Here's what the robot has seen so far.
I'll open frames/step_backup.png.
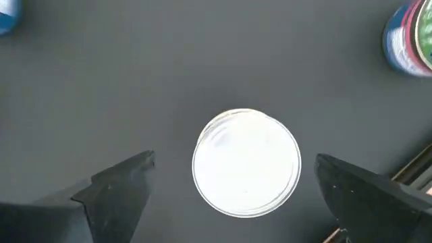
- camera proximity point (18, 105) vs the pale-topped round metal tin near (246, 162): the pale-topped round metal tin near (246, 162)
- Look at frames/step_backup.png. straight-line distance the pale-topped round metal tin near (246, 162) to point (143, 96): 13.6 centimetres
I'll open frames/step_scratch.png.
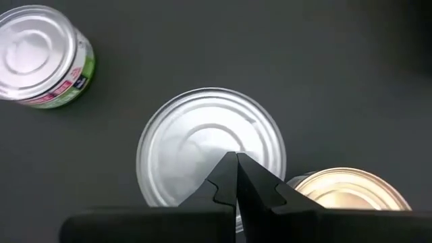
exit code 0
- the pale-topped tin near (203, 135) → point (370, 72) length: 17.7 centimetres
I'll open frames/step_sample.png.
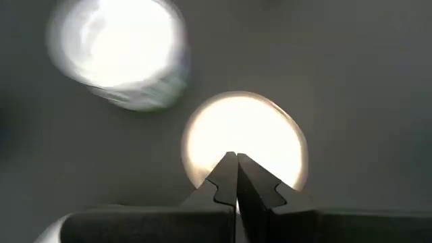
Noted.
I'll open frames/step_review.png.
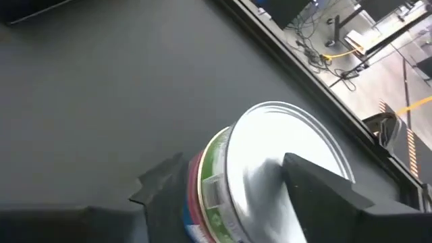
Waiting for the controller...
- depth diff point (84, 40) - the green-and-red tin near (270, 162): 6.3 centimetres
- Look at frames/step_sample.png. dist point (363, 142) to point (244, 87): 12.8 centimetres
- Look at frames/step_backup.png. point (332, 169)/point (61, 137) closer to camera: point (332, 169)
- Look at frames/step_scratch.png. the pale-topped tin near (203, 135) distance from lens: 13.0 centimetres
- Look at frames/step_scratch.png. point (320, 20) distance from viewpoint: 21.6 centimetres
